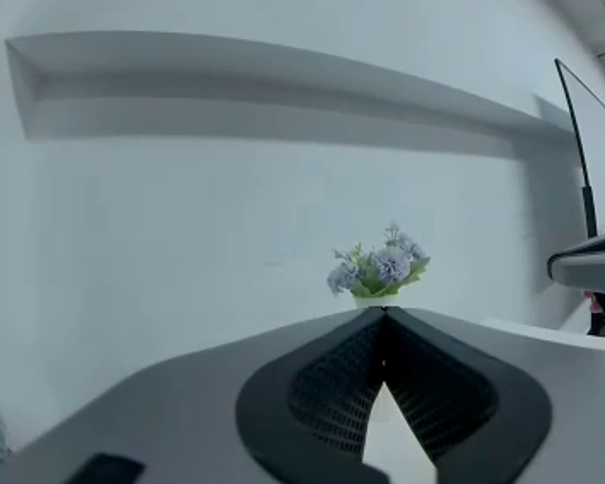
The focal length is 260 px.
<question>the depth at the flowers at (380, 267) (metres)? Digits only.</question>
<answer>0.390</answer>
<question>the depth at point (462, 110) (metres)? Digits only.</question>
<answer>0.716</answer>
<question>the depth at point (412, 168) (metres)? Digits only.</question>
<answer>0.725</answer>
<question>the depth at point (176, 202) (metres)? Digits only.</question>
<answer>0.560</answer>
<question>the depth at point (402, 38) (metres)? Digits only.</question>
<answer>0.512</answer>
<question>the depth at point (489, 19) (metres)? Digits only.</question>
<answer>0.641</answer>
